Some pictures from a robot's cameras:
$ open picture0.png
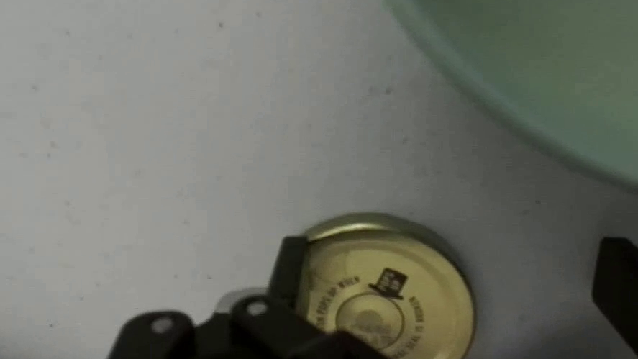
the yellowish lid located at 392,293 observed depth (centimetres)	15.9
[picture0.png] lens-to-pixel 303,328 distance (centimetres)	10.6
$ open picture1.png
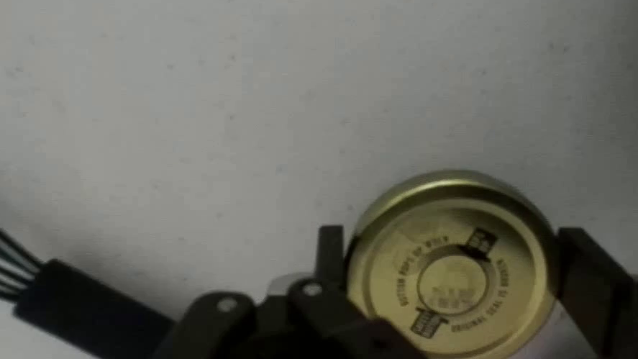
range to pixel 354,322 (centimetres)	10.2
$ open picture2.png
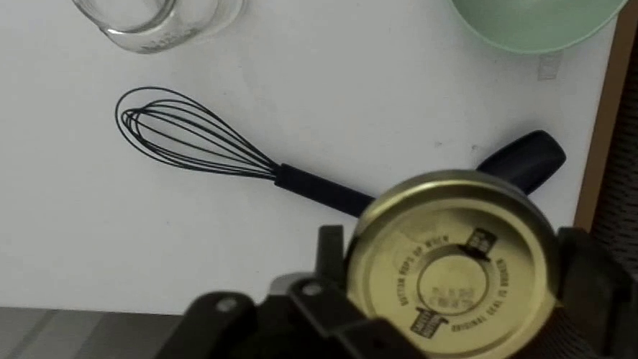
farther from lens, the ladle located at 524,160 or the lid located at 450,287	ladle
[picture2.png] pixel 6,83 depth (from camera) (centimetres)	48.7
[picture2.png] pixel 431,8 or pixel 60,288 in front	pixel 431,8
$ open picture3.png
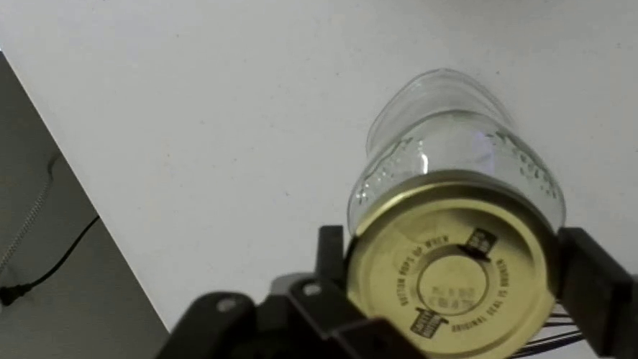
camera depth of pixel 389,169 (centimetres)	19.0
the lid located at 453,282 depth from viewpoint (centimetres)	16.1
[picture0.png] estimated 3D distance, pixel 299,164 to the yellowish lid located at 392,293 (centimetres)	4.8
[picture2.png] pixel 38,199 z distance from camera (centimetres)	51.7
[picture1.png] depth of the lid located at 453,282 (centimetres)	16.6
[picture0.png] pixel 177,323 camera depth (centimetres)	10.8
